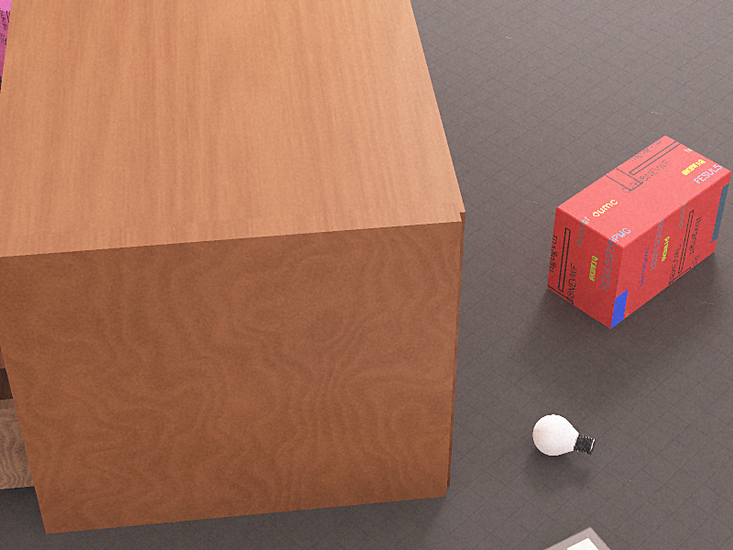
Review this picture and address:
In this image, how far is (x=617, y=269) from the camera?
103.0 centimetres

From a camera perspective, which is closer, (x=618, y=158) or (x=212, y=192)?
(x=212, y=192)

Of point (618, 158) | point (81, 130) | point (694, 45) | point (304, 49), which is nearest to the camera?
point (81, 130)

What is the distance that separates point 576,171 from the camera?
1.208 metres

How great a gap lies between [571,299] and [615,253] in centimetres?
7.4

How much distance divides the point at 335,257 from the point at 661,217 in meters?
0.333

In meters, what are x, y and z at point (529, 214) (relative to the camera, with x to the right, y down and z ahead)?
(0.131, -0.049, 1.167)

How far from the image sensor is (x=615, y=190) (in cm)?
106.2

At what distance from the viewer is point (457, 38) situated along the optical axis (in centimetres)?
135.8

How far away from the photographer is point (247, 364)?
84.8 centimetres

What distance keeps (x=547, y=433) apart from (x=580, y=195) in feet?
0.632

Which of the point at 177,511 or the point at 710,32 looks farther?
the point at 710,32

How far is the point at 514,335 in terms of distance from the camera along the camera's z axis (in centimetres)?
106.5

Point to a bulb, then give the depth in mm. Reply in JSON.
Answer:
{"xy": [560, 436], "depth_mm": 960}

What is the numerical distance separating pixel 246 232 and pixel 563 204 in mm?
337

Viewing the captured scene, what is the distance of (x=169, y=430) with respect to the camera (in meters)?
0.879

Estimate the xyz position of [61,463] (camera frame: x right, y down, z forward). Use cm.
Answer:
(-18.7, 11.6, 88.7)

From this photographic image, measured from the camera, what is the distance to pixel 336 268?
0.806 meters
